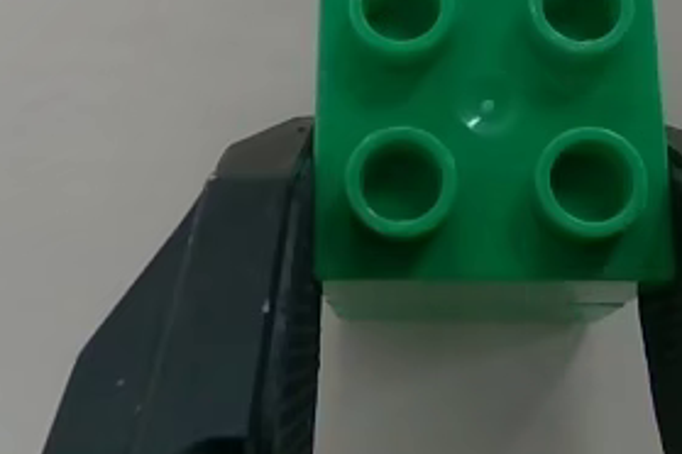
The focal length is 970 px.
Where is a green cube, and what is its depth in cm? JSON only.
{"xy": [492, 157], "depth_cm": 8.5}
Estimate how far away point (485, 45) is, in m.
0.088
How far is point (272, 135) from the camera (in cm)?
9.1
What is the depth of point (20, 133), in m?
0.128
